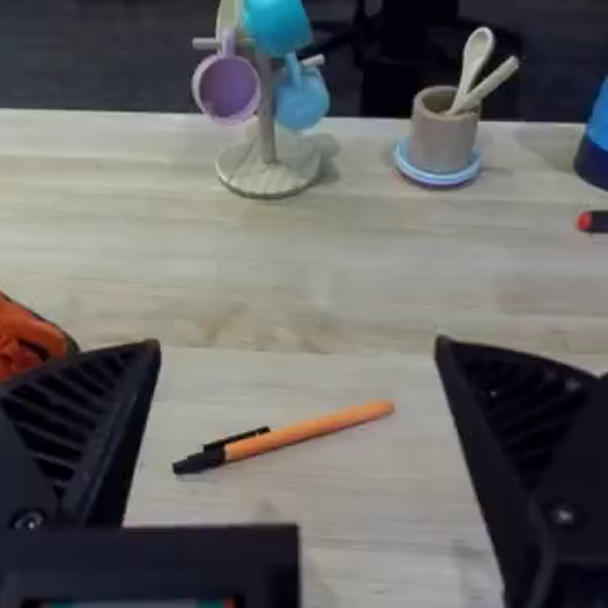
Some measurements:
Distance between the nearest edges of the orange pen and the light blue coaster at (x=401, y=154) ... 23.7 centimeters
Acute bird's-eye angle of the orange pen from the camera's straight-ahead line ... 72°
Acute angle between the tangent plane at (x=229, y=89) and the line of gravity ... 1°
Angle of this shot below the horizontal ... 48°
